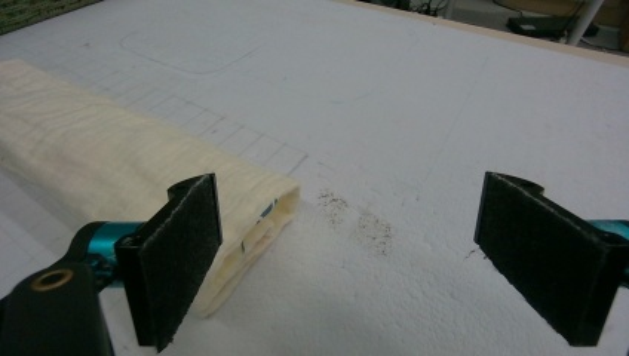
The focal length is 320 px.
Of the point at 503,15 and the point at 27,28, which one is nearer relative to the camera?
the point at 27,28

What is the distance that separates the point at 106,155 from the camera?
187 mm

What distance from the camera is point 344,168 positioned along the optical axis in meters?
0.211

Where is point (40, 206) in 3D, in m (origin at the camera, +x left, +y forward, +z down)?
(0.163, 0.191, 0.018)

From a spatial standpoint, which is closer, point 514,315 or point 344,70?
point 514,315

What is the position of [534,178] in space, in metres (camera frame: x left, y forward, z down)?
(-0.140, 0.203, 0.001)

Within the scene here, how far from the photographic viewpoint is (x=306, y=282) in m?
0.157

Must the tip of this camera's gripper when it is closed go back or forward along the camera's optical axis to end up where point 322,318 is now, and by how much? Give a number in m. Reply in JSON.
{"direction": "forward", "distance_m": 0.033}

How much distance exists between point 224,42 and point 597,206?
13.45 inches

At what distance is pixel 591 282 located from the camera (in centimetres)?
6.3

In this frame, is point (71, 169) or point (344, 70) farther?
point (344, 70)

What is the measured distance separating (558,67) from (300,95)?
244mm

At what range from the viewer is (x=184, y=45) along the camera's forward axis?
0.335m

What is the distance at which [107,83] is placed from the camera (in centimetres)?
28.5

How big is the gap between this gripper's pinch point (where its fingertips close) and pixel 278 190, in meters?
0.066

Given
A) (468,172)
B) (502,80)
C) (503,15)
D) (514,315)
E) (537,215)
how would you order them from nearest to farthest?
1. (537,215)
2. (514,315)
3. (468,172)
4. (502,80)
5. (503,15)

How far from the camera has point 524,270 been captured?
0.080m

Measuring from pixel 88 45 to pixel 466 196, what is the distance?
39.3 cm

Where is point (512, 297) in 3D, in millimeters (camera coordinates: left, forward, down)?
(-94, 151, 57)

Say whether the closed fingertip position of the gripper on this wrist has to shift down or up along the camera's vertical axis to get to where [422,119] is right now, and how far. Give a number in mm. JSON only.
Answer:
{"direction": "up", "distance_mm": 51}

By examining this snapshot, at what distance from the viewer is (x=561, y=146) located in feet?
0.737

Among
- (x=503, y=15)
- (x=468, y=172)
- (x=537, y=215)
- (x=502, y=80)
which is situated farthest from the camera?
(x=503, y=15)

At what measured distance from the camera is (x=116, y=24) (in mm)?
375

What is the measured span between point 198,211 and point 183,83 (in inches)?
9.19

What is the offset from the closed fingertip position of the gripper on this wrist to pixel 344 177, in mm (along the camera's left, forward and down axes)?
(-11, 93, -7)

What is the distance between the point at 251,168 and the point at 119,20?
1.108ft

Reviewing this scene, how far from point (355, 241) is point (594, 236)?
11.7cm
